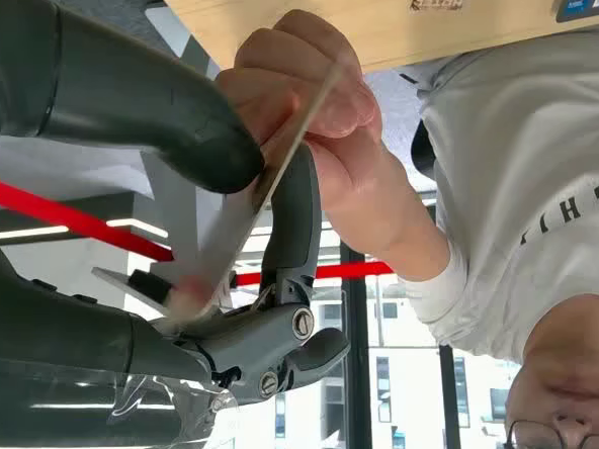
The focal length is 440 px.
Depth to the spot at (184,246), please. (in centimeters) 125
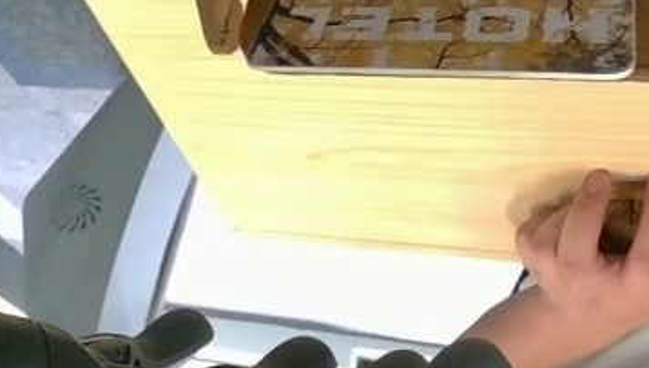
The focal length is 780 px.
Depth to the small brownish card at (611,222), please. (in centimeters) 51
